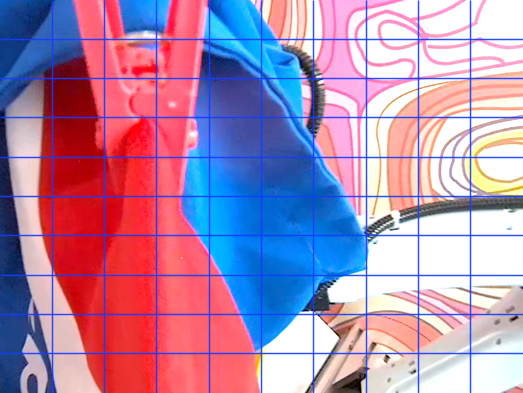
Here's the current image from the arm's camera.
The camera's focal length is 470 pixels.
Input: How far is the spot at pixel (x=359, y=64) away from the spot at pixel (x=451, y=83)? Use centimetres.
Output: 12.8
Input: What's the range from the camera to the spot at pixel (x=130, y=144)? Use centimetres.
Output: 8.5
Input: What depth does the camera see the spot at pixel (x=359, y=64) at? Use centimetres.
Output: 77.3
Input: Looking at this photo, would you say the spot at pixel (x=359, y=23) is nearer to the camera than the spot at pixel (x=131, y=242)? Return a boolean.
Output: false
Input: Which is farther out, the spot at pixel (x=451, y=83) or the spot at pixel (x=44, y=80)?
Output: spot at pixel (x=451, y=83)
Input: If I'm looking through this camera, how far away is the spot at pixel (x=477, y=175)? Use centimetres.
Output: 74.4
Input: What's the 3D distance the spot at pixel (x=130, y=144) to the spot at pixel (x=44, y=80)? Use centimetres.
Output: 4.5
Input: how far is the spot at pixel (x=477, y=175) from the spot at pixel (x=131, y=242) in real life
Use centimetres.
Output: 73.7
